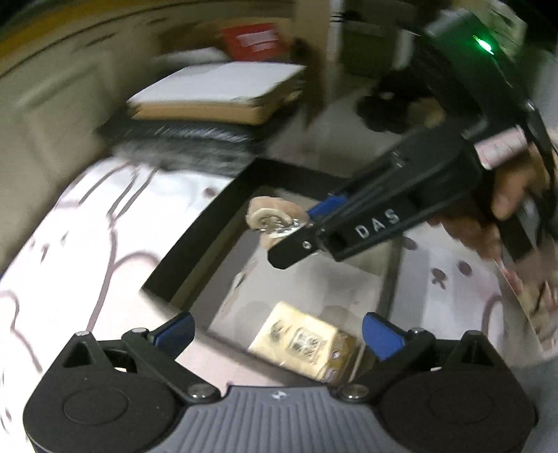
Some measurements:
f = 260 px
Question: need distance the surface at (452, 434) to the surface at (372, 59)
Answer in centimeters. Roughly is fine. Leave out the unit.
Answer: 174

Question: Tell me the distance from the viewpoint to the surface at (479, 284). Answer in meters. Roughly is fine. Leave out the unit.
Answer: 0.25

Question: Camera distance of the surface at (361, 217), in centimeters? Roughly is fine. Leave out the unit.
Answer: 11

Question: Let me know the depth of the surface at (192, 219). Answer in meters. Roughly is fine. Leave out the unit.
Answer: 0.32

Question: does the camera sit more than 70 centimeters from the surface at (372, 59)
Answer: yes

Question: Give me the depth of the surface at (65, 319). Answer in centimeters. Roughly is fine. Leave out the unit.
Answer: 23

